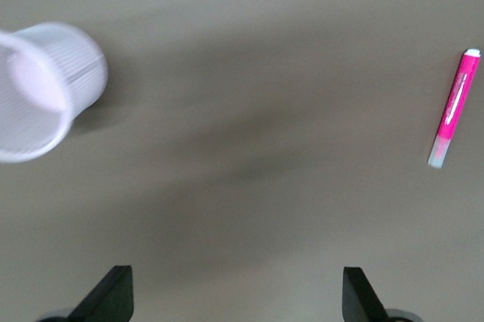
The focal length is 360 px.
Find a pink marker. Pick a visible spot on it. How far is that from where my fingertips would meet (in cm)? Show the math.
Where the fingertips would meet: at (239, 274), depth ≈ 16.4 cm
Pink marker: at (454, 108), depth ≈ 37.6 cm
Forward = object depth - fingertip depth = 37.6 - 16.4 = 21.2 cm
Right of the fingertips ≈ 21.5 cm
Down from the fingertips ≈ -9.6 cm
Distance = √(forward² + right² + down²) = √(21.2² + 21.5² + (-9.6)²) = 31.7 cm
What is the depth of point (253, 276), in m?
0.45
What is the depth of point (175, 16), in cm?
31.9
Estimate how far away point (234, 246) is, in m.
0.43
